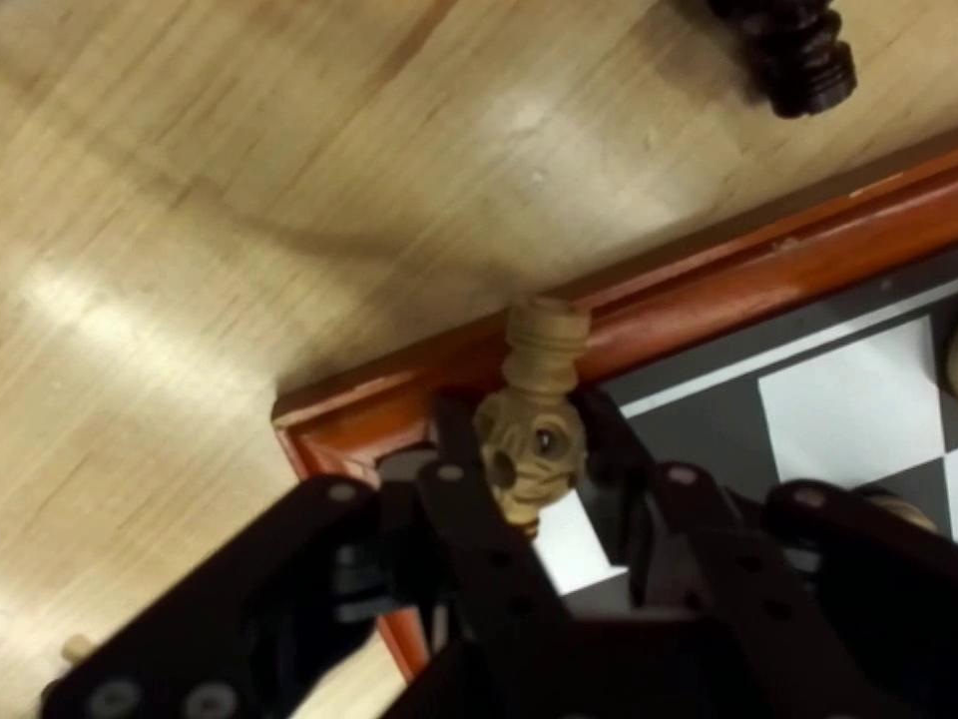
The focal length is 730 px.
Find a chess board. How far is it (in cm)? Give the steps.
Location: (806, 397)
Edges: (615, 398), (957, 398)
Size in the image = 957 - 615 = 342 px
Physical size ~ 8.0 cm
Depth = focal length * physical size / size in the image = 730 * 8.0 / 342 = 17.1 cm
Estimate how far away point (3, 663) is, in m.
0.204
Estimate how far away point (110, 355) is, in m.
0.173
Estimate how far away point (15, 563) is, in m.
0.192
